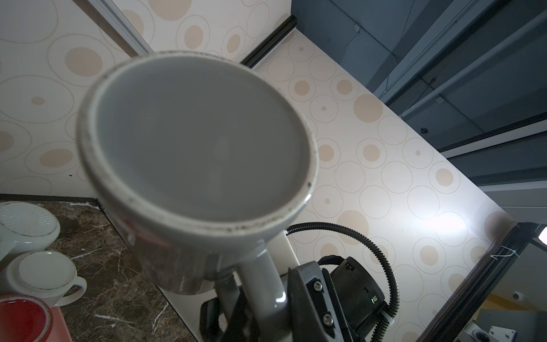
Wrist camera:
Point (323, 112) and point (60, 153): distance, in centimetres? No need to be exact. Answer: It comes to 76 centimetres.
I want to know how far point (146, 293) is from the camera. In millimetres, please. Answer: 513 millimetres or so.
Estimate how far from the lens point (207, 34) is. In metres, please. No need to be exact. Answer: Depth: 0.53 metres.
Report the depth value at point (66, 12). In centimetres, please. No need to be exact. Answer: Around 32 centimetres.
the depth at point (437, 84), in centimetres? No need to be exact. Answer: About 248 centimetres.
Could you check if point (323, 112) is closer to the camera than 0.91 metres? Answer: Yes
